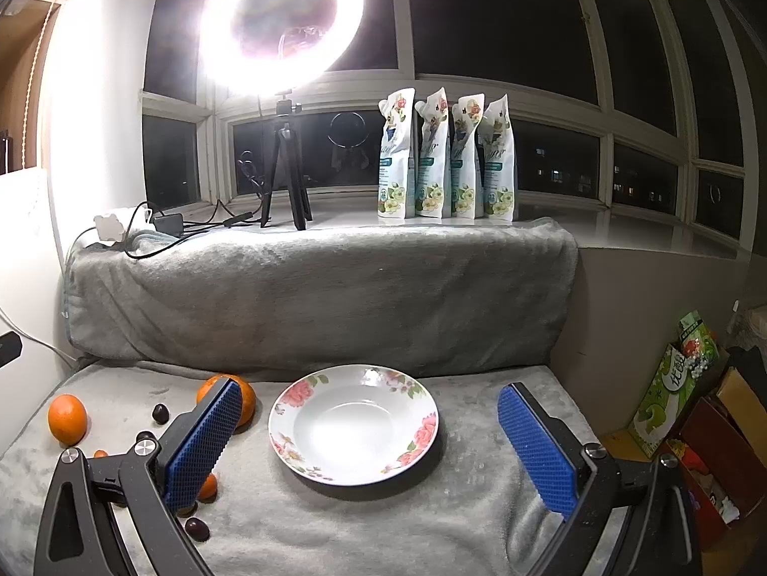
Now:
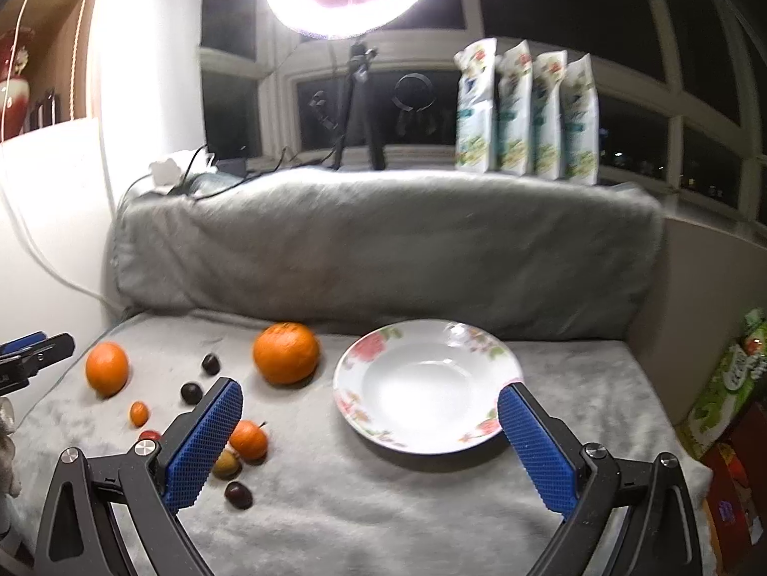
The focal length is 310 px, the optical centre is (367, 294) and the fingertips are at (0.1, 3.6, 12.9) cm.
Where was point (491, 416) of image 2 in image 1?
[410, 449]
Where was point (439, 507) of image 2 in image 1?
[369, 530]
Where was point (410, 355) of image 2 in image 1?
[336, 398]
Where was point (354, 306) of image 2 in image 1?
[283, 356]
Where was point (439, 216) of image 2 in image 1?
[354, 271]
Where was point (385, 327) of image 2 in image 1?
[312, 374]
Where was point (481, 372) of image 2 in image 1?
[400, 409]
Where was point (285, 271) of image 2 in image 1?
[219, 327]
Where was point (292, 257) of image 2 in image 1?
[224, 314]
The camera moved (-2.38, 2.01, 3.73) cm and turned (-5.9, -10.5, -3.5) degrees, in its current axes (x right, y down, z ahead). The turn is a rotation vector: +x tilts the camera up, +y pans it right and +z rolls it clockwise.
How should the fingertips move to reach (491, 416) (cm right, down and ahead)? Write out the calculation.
Match in image 1: (410, 449)
Lens distortion: too large to triangulate
Depth by eye ≈ 23.8 cm
Right of the camera ≈ 10.7 cm
Down from the camera ≈ 10.5 cm
Offset = (right, down, depth) - fingertips = (10.7, 10.5, 23.8) - (0.1, 3.6, 12.9) = (10.6, 6.9, 10.9) cm
Would closing now pinch that exact spot? no
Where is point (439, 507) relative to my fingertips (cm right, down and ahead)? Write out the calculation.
Match in image 1: (369, 530)
Lens distortion: too large to triangulate
Depth by eye ≈ 18.6 cm
Right of the camera ≈ 5.3 cm
Down from the camera ≈ 15.8 cm
Offset = (right, down, depth) - fingertips = (5.3, 15.8, 18.6) - (0.1, 3.6, 12.9) = (5.2, 12.2, 5.7) cm
Would closing now pinch that exact spot? no
